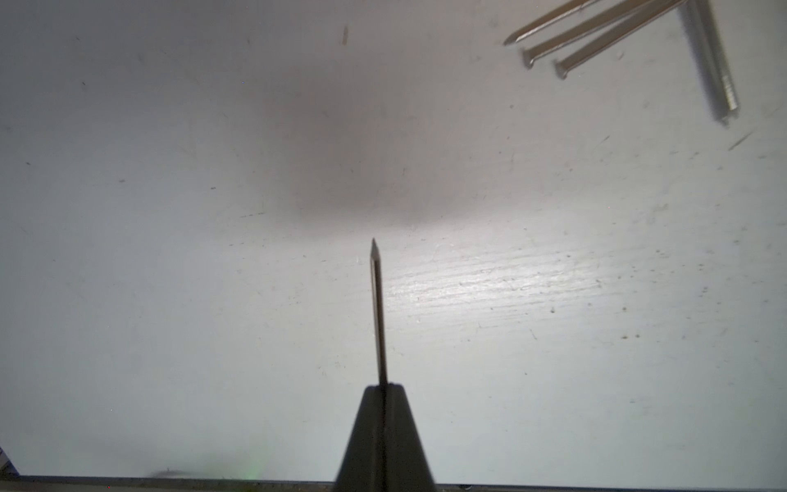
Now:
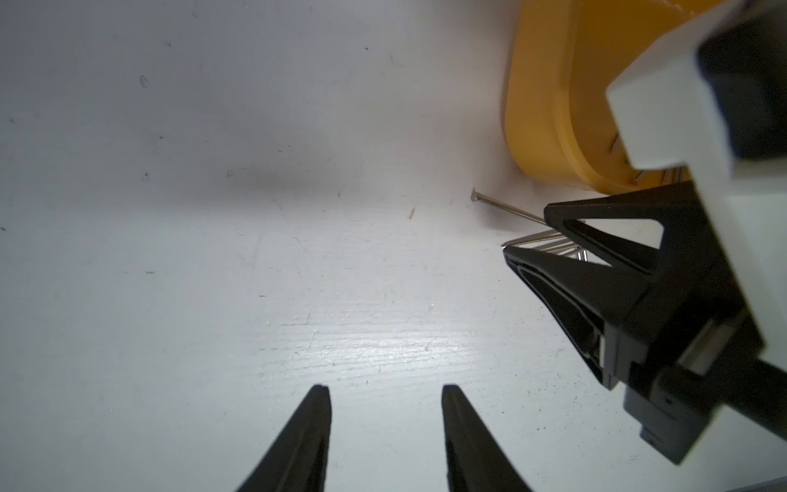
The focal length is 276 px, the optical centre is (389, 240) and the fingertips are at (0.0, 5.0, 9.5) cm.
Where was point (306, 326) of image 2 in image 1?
[264, 215]
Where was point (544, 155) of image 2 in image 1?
out of view
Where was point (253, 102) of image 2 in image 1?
out of view
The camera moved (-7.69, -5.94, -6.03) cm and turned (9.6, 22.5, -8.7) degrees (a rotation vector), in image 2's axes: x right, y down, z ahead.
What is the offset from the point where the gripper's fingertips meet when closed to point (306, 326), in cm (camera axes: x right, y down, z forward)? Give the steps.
In image 1: (264, 215)
Lens distortion: small
Without the rotation = (264, 215) rotated by (-9.6, -22.5, 8.7) degrees = (101, 227)
Disparity in x = 101 − 306 = -205 px
Pixels from centre = 101 − 389 = -288 px
Depth = (focal length × move right − pixels from centre × move ahead) / disparity = (276 × (-7.69) − (-288) × (-6.03)) / (-205) = (-2122.44 − 1736.64) / (-205) = -3859.08 / (-205) = 18.8 cm
Right of the camera ≈ -5.6 cm
Down from the camera ≈ 5.5 cm
Offset = (right, down, depth) − fingertips = (-5.6, 5.5, 18.8) − (0.0, 5.0, 9.5) = (-5.6, 0.5, 9.3) cm
Between the fingers? no
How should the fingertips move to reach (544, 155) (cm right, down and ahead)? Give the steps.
In image 1: out of view, so can't triangulate
Depth by eye ≈ 15.8 cm
Right of the camera ≈ 8.9 cm
Down from the camera ≈ -4.6 cm
Offset = (right, down, depth) − fingertips = (8.9, -4.6, 15.8) − (0.0, 5.0, 9.5) = (8.9, -9.6, 6.3) cm
Between the fingers? no
